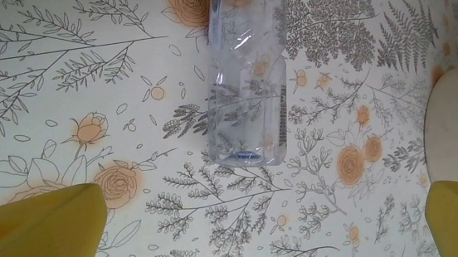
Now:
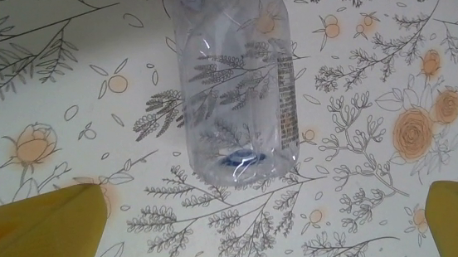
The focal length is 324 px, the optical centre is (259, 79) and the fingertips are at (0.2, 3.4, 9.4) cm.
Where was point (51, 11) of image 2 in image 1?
[122, 33]
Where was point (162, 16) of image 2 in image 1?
[194, 51]
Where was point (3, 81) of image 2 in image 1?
[80, 77]
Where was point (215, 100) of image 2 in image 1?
[221, 117]
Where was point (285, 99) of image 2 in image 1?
[269, 124]
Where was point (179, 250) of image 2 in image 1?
[181, 234]
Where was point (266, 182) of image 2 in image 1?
[249, 187]
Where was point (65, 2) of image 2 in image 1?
[132, 29]
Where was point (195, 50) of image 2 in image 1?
[212, 78]
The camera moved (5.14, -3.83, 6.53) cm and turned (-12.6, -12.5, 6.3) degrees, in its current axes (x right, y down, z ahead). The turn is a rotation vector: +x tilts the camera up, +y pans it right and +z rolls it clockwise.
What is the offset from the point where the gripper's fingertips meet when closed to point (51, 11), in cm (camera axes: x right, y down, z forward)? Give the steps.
Match in image 1: (122, 33)
Lens distortion: small
Without the rotation = (122, 33) rotated by (12.6, 12.5, -6.3) degrees = (187, -26)
Parallax in x = 187 - 51 = 136 px
Pixels from centre = 187 - 259 = -72 px
Depth = (focal length * move right - pixels from centre * move ahead) / parallax = (324 * 5.14 - (-72) * 6.53) / 136 = (1665.36 - (-470.16)) / 136 = 2135.52 / 136 = 15.7 cm
Right of the camera = (x - centre x) * depth / focal length = (51 - 259) * 15.7 / 324 = -10.1 cm
Down from the camera = (y - centre y) * depth / focal length = (11 - 79) * 15.7 / 324 = -3.3 cm
Offset = (right, down, depth) - fingertips = (-10.1, -3.3, 15.7) - (0.2, 3.4, 9.4) = (-10.3, -6.7, 6.3) cm
Would closing now pinch that exact spot? no
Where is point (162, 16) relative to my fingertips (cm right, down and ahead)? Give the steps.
Match in image 1: (194, 51)
Lens distortion: small
Without the rotation = (194, 51) rotated by (12.6, 12.5, -6.3) degrees = (258, -18)
Parallax in x = 258 - 162 = 96 px
Pixels from centre = 258 - 259 = -1 px
Depth = (focal length * move right - pixels from centre * move ahead) / parallax = (324 * 5.14 - (-1) * 6.53) / 96 = (1665.36 - (-6.53)) / 96 = 1671.89 / 96 = 17.4 cm
Right of the camera = (x - centre x) * depth / focal length = (162 - 259) * 17.4 / 324 = -5.2 cm
Down from the camera = (y - centre y) * depth / focal length = (16 - 79) * 17.4 / 324 = -3.4 cm
Offset = (right, down, depth) - fingertips = (-5.2, -3.4, 17.4) - (0.2, 3.4, 9.4) = (-5.4, -6.8, 8.0) cm
Would closing now pinch that exact spot? no
